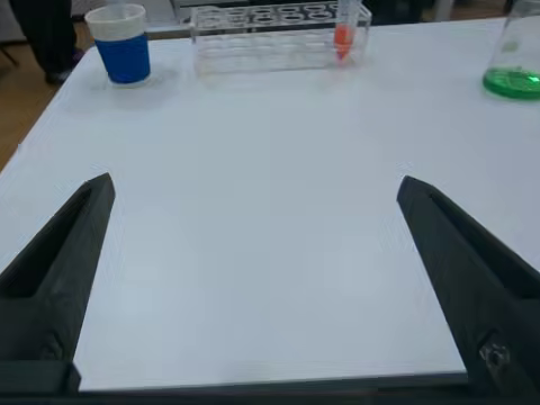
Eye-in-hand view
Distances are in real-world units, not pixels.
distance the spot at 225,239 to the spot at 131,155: 6.2 in
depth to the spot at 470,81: 19.7 in
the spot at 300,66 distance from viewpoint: 20.9 in
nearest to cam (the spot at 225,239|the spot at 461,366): The spot at 461,366
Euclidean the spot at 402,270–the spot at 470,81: 13.5 in
